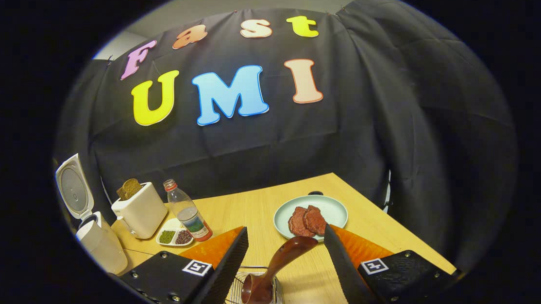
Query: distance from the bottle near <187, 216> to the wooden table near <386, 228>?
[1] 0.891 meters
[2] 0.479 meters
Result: [2]
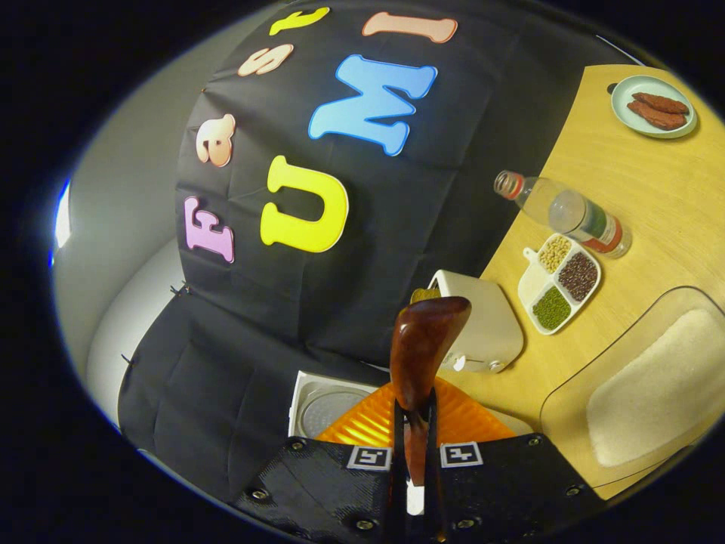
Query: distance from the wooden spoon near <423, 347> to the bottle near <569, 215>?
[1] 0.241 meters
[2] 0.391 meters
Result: [1]
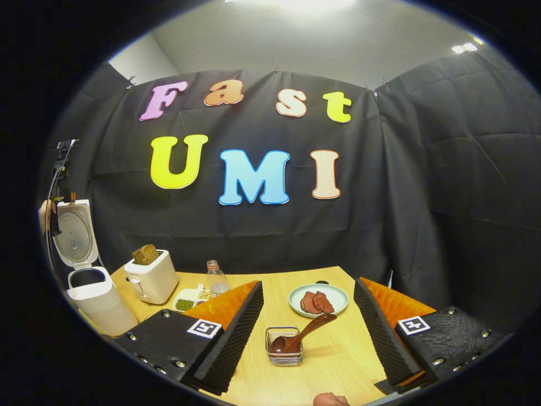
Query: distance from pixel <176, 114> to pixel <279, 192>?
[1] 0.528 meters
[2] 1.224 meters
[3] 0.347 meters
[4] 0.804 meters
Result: [4]
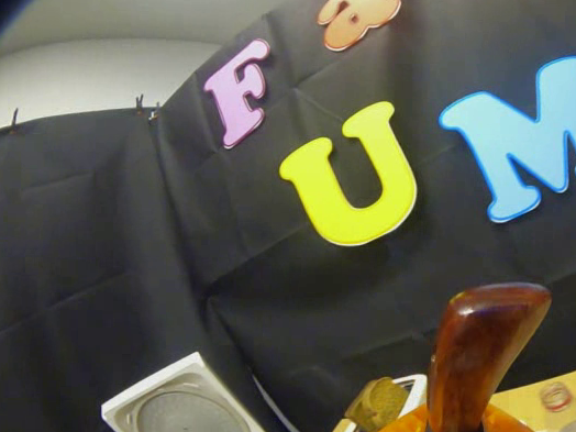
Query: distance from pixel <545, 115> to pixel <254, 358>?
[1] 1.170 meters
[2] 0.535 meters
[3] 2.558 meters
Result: [1]
